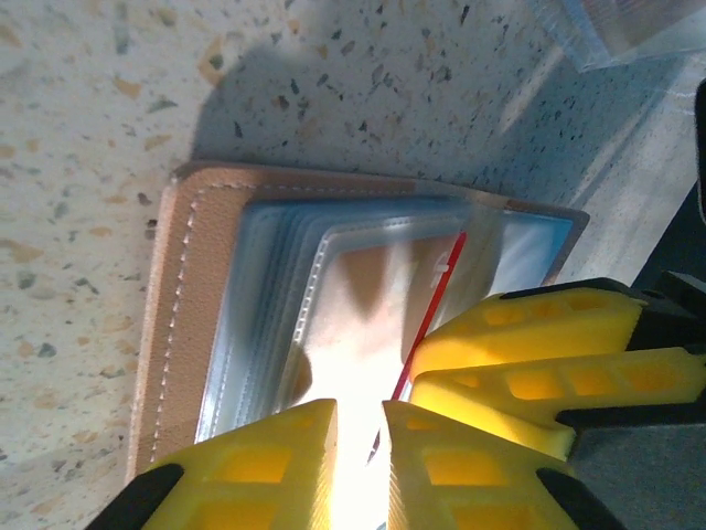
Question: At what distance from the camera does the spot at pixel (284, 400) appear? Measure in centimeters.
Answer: approximately 8.5 cm

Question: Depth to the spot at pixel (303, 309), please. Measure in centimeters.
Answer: approximately 7.6 cm

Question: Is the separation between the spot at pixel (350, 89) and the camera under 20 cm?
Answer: yes

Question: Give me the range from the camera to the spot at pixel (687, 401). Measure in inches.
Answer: approximately 3.2 in

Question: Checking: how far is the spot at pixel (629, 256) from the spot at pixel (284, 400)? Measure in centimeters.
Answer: approximately 43.7 cm

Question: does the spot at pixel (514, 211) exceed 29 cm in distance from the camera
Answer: no

